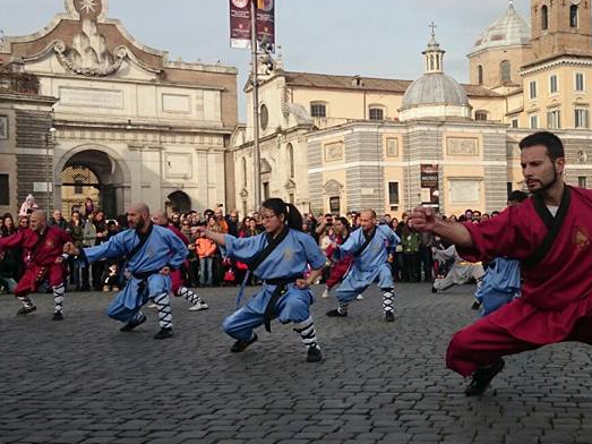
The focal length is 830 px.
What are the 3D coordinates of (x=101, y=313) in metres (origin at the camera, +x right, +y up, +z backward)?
(-3.40, -1.60, -15.03)

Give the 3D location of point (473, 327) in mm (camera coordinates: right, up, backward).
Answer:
(1265, -755, -5828)

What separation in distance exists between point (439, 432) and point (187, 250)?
7205 millimetres

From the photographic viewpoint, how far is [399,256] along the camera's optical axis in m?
23.9

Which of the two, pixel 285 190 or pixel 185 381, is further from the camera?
pixel 285 190

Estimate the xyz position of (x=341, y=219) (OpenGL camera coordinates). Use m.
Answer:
(1.21, 0.08, -22.03)

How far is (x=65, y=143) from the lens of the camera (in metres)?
53.8

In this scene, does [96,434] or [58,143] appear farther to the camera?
[58,143]

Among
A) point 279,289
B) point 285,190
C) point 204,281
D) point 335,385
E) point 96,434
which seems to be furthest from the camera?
point 285,190

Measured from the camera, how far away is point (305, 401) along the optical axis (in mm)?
6624

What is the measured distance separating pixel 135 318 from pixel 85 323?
1848 mm

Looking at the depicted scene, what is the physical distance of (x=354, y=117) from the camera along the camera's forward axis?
2697 inches

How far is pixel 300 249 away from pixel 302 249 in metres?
0.03

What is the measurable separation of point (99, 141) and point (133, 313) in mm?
45316

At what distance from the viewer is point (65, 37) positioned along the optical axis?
181 feet

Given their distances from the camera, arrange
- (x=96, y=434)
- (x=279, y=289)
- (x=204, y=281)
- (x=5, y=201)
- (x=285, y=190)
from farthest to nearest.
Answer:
(x=285, y=190) → (x=5, y=201) → (x=204, y=281) → (x=279, y=289) → (x=96, y=434)

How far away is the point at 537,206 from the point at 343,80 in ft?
213

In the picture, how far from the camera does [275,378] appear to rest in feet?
25.3

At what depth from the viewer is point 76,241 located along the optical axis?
70.2ft

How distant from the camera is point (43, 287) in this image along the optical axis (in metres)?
21.5

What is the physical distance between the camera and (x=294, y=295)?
8.85 meters

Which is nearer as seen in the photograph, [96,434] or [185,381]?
[96,434]

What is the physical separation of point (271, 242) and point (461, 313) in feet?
18.1
